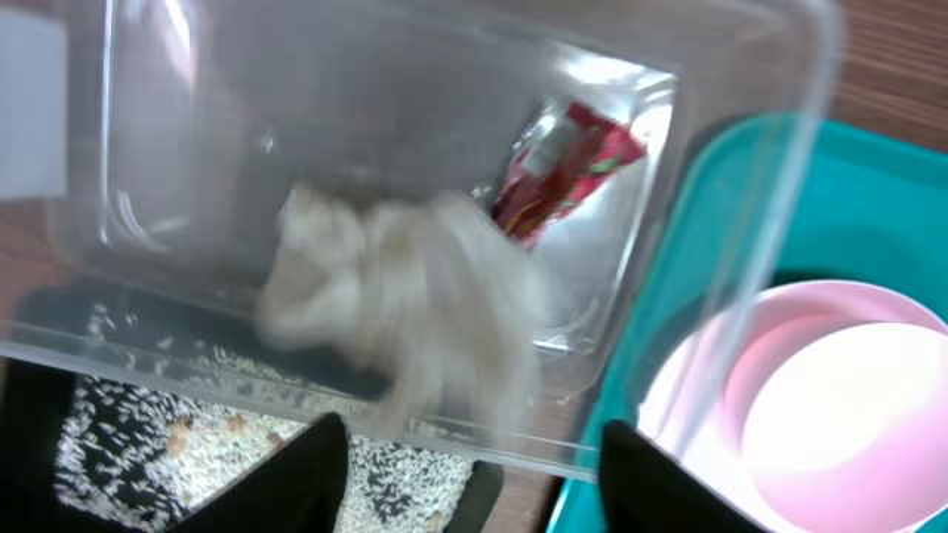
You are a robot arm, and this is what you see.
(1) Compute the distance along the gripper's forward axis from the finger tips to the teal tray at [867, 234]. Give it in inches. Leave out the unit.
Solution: 7.0
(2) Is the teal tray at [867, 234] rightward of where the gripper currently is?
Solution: yes
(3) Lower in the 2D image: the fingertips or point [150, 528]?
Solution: point [150, 528]
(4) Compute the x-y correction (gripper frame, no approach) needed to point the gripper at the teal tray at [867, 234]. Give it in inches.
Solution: right: 8.7; down: 1.1
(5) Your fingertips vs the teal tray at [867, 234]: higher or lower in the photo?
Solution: lower
